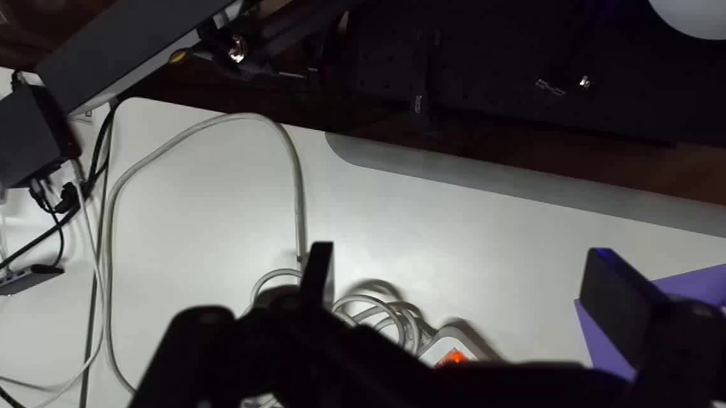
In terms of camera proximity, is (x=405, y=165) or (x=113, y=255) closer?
(x=405, y=165)

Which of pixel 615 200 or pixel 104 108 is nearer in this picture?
pixel 615 200

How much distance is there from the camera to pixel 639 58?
0.540 m

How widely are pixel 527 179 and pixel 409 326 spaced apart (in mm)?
234

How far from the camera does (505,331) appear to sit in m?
0.576

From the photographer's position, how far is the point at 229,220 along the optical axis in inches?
25.36

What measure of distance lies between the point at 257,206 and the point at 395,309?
0.229 meters

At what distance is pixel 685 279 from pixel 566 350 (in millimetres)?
156

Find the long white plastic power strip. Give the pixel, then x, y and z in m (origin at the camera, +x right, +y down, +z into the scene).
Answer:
(441, 341), at (0.095, 0.166, 0.556)

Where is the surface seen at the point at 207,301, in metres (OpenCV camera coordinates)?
(-0.222, 0.140, 0.666)

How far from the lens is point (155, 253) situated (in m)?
0.677

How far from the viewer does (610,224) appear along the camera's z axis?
533mm

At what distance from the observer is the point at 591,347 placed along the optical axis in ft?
1.815

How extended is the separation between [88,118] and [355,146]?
392 mm

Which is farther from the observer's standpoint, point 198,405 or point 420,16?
point 420,16

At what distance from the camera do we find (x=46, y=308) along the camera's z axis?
0.729 m

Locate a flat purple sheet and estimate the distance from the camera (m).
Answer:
[695, 290], 0.518 m

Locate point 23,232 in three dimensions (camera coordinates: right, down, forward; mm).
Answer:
(-515, 43, 720)

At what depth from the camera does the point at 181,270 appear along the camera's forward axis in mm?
670
